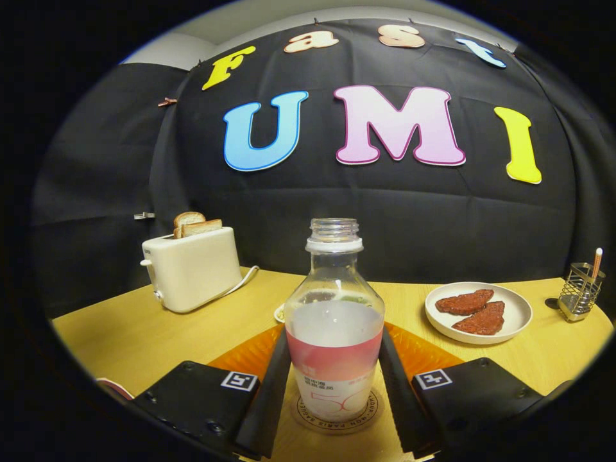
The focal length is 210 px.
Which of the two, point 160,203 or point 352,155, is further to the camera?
point 160,203

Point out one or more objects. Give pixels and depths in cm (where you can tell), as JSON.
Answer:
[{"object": "orange mat", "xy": [419, 353], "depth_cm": 8.3}, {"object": "metal wire holder", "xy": [579, 292]}, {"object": "cream toaster", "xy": [191, 269], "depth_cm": 35.4}, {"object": "round printed coaster", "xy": [337, 425]}, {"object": "white plate", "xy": [515, 317]}, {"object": "white cup", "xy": [279, 312]}]

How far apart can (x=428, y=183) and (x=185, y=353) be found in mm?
621

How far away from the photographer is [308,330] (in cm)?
9.7

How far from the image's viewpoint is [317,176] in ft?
1.78

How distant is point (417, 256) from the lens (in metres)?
0.47

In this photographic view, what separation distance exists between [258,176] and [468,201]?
1.937 feet

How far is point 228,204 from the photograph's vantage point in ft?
2.18

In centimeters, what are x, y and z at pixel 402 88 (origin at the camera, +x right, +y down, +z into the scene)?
(24.7, -47.9, 42.3)

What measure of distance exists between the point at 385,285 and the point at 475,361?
397 mm

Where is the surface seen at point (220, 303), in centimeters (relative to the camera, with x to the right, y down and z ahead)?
(-18.0, 16.2, 37.3)

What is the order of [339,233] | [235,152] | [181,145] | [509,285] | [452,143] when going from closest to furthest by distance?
[339,233] → [509,285] → [452,143] → [235,152] → [181,145]

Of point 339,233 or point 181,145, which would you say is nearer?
point 339,233

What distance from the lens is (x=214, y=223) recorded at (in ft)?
1.47

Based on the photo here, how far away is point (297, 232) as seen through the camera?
1.907ft

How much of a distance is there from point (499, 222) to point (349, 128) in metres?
0.50

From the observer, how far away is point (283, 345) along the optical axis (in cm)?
10.8

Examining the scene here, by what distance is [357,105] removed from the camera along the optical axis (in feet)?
1.56
